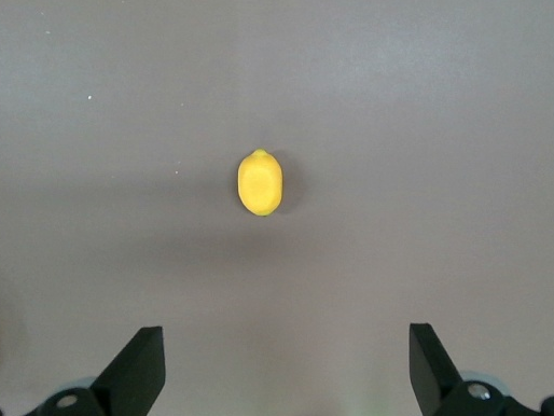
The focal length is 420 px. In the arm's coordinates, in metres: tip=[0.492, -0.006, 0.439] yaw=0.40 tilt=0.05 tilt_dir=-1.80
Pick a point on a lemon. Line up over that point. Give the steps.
Lemon: at (260, 181)
Going straight down, the gripper lands at: (311, 175)
Offset right in the picture ~ -0.066 m
Offset up in the picture ~ 0.000 m
Picture right, in the arm's axes = (cos(yaw), sin(yaw)) = (cos(0.40), sin(0.40)) = (0.921, 0.389)
Picture up, in the arm's axes = (-sin(yaw), cos(yaw)) = (-0.389, 0.921)
Move = offset right * picture right + offset up * picture up = -0.066 * (0.921, 0.389) + 0.000 * (-0.389, 0.921) = (-0.061, -0.026) m
Goal = tip + move = (0.492, -0.006) + (-0.061, -0.026) = (0.431, -0.032) m
Length of the move = sqrt((-0.061)**2 + (-0.026)**2) = 0.066 m
Lined up already (within 0.02 m)? 0.066 >= 0.02, so no
